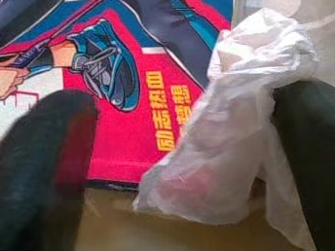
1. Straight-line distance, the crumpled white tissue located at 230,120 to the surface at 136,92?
The distance is about 4.3 cm.
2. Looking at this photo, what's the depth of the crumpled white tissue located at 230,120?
Depth: 10.0 cm.
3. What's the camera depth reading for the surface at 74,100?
The surface at 74,100 sits about 8.8 cm away.
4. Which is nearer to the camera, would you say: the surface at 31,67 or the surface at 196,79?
The surface at 196,79 sits closer.
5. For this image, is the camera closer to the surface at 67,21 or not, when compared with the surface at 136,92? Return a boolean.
False
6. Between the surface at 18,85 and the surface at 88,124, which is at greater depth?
The surface at 18,85 is further away.
